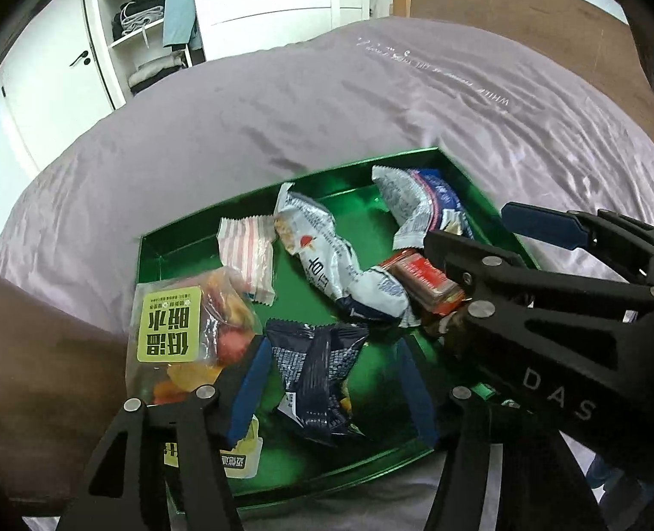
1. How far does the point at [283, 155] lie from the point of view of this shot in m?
Approximately 0.253 meters
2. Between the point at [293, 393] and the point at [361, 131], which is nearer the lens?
The point at [293, 393]
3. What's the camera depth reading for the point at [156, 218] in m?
Approximately 0.222 meters
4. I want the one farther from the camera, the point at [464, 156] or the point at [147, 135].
The point at [147, 135]
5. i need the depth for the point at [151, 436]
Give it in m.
Approximately 0.056 meters
